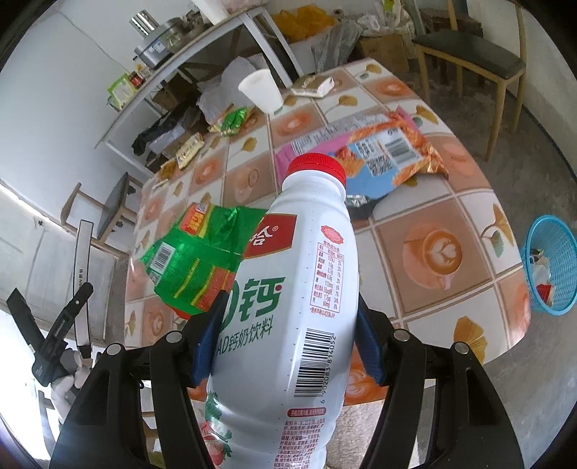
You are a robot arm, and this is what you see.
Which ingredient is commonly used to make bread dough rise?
Yeast.

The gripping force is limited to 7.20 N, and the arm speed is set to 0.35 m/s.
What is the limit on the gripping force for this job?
7.20 N.

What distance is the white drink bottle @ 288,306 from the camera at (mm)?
78mm

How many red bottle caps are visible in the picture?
One.

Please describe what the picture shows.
A gripper holds a white bottle above a tile-patterned table scattered with colourful food wrappers and a white cup, with chairs and a cluttered side table nearby.

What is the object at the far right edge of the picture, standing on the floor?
It is a blue plastic basket with a few items inside.

